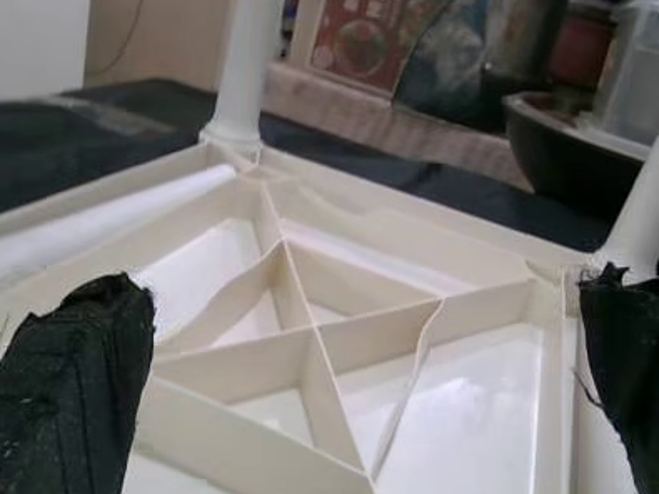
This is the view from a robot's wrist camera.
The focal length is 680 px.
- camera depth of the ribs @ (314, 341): 307mm.
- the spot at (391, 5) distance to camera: 1046mm.
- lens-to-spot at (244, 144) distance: 553mm.
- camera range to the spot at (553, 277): 458mm.
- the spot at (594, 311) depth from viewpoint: 104mm.
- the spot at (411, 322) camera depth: 353mm.
